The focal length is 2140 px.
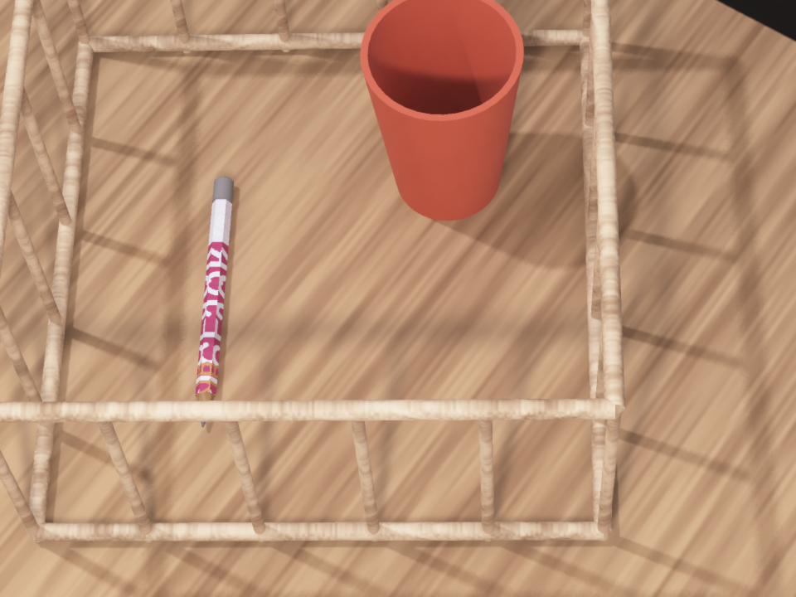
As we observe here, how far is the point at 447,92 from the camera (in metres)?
0.937

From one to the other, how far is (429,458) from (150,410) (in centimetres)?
15.9

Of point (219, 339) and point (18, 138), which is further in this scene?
point (18, 138)

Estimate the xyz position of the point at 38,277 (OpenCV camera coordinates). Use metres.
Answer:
(-0.148, -0.009, 0.882)

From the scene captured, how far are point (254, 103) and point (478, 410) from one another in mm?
267

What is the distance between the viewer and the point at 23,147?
0.972 metres

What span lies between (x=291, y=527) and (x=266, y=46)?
9.47 inches

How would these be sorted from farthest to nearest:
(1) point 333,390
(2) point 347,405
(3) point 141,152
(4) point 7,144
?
1. (3) point 141,152
2. (1) point 333,390
3. (4) point 7,144
4. (2) point 347,405

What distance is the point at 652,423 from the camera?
35.09 inches

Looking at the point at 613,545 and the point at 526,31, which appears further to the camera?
the point at 526,31

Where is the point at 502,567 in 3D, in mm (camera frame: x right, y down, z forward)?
(42, 109, 864)

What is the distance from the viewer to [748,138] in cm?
95.6

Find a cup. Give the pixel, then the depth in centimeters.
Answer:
(444, 79), 93.0 centimeters

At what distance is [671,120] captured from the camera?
962 millimetres

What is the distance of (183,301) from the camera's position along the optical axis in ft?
3.050

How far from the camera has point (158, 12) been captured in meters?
1.005

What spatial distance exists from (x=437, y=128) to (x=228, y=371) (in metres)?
0.142

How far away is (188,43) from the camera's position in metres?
0.986
